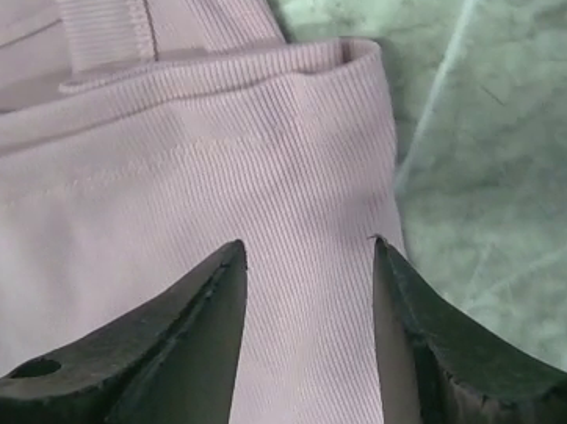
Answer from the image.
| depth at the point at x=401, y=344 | 9.0 cm. |
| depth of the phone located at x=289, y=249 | Phone not visible. |
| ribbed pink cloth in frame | 1. |
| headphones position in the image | Not in this picture. |
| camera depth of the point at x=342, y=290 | 19.4 cm. |
